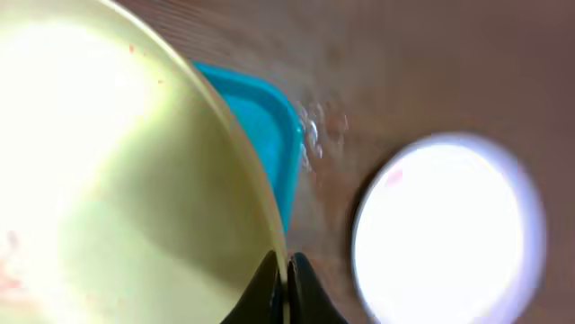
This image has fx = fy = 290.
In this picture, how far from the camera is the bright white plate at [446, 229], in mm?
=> Roughly 258 mm.
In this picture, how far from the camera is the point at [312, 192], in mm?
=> Roughly 243 mm.
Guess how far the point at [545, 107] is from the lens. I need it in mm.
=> Roughly 276 mm.
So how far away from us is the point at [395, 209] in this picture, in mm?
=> Roughly 250 mm.
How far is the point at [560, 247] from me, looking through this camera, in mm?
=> Roughly 278 mm.
